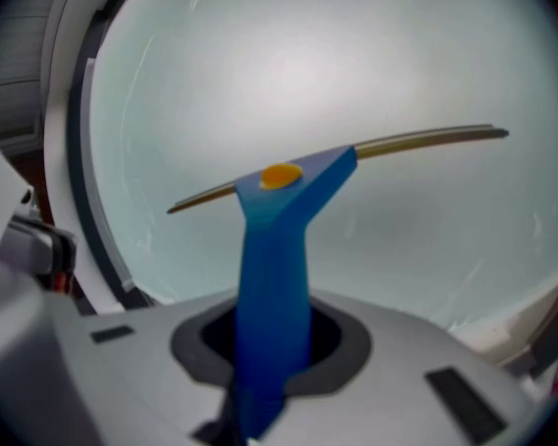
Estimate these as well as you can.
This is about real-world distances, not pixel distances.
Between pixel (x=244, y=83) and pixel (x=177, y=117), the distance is 97 millimeters.
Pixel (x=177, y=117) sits 131 millimeters from the camera.
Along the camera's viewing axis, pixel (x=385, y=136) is 83 millimeters out.
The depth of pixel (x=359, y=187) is 103 millimeters.
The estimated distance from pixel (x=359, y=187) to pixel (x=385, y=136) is 41 millimeters.
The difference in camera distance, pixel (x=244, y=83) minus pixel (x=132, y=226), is -192 millimeters.
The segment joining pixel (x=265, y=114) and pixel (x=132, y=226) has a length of 421 millimeters.
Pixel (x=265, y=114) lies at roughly 104 millimeters from the camera.
